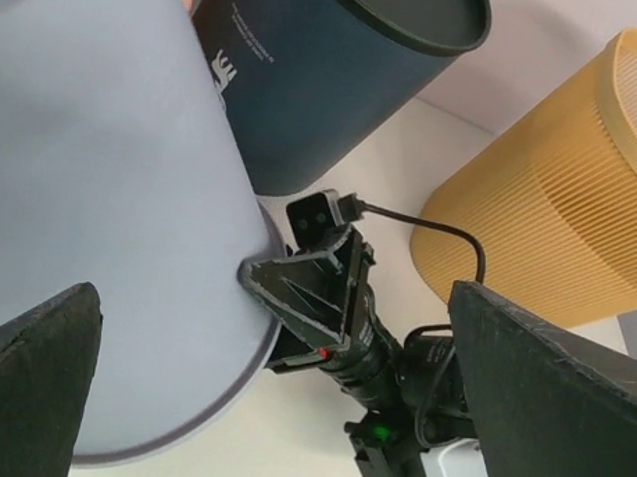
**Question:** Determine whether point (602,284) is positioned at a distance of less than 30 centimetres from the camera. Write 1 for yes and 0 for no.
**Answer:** 0

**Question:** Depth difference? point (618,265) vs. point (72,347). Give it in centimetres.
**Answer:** 46.1

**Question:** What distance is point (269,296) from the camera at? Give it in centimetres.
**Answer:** 33.1

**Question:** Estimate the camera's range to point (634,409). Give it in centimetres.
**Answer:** 7.7

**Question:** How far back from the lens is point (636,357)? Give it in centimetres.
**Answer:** 97.8

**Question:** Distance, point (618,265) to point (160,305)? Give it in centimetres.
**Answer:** 48.6

